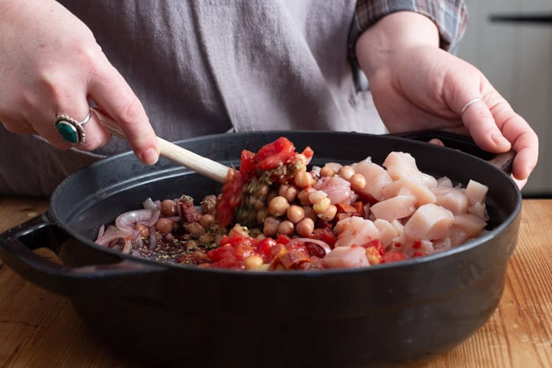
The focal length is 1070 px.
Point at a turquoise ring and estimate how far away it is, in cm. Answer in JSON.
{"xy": [71, 128], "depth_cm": 66.3}
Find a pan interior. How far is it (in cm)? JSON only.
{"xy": [330, 146], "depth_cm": 78.3}
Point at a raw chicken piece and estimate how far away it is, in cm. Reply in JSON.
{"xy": [409, 191], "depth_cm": 68.3}
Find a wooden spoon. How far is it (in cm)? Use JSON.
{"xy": [174, 152], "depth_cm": 70.1}
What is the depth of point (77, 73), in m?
0.644
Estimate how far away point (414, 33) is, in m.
0.862
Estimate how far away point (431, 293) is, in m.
0.544
